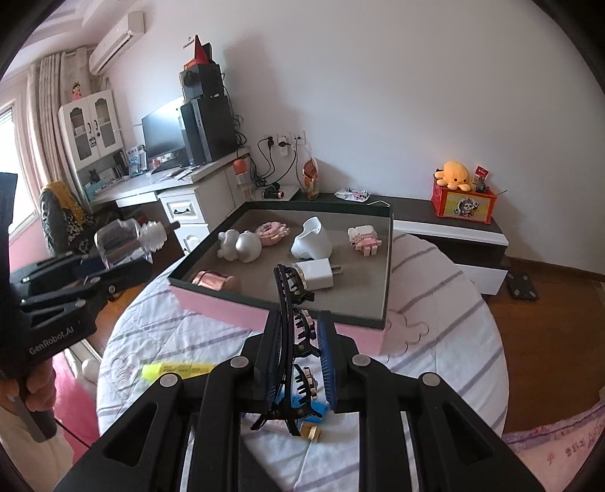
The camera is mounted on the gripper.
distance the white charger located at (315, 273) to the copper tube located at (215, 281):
128 mm
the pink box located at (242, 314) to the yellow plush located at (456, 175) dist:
1096 mm
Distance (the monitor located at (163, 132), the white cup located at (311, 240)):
1581 mm
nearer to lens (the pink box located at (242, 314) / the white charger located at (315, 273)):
the pink box
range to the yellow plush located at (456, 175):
852 mm
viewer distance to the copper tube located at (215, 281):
279 mm
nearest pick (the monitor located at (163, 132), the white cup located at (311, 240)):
the white cup
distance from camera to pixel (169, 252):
1861 mm
